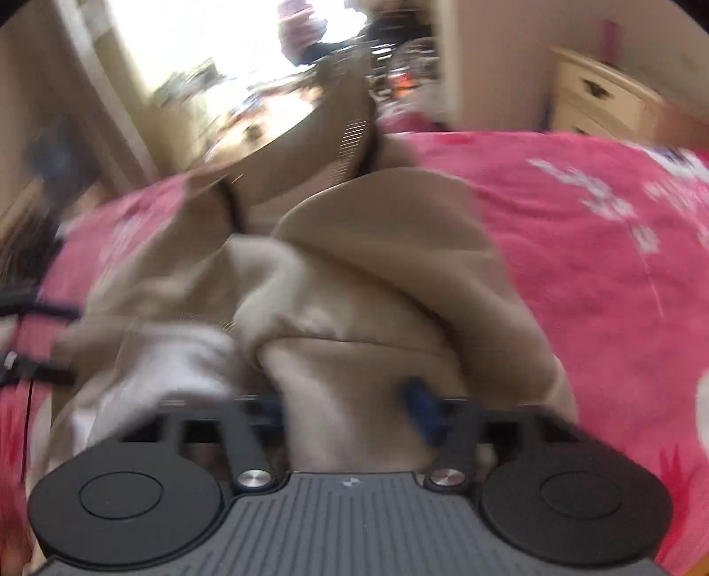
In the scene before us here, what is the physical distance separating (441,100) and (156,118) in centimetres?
151.7

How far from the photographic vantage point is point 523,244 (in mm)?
256

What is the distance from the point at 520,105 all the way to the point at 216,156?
1701mm

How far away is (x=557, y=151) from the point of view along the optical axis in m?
0.345

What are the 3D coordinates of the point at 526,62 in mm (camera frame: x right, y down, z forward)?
(680, -940, 897)

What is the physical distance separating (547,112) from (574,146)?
3.265 feet

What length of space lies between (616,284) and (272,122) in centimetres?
226.9

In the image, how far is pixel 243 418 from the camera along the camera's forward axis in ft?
0.258

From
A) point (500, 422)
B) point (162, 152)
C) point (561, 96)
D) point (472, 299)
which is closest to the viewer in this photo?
point (500, 422)

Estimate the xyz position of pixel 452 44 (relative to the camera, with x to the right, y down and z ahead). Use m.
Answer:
(0.394, -1.020, 0.960)

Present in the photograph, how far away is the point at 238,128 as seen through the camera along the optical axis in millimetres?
2030

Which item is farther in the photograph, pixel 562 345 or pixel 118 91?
pixel 118 91

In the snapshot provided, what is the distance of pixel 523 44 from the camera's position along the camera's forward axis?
0.844 metres

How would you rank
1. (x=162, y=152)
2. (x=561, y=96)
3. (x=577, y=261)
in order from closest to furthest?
1. (x=577, y=261)
2. (x=561, y=96)
3. (x=162, y=152)

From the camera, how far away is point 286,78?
2.327 metres

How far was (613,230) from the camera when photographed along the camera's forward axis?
24.8 cm

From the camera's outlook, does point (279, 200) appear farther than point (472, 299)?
Yes

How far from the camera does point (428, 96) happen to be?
1.325 metres

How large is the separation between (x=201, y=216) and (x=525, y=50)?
1344 millimetres

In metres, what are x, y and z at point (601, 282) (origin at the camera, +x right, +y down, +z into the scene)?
(0.209, -0.018, 0.219)

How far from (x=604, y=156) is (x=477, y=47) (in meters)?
0.978

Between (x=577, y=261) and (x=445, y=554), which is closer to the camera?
(x=445, y=554)

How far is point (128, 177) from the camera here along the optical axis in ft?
4.199
